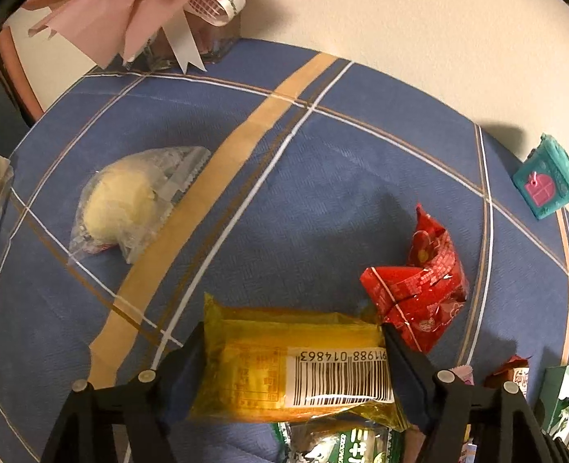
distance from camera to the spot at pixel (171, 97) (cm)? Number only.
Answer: 22.1
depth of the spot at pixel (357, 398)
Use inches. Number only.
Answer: 3.0
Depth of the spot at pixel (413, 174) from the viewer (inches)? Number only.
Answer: 7.4
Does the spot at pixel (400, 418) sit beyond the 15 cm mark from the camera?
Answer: No
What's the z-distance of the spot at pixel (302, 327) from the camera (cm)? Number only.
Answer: 9.4
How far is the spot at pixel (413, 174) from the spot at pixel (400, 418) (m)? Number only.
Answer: 0.180
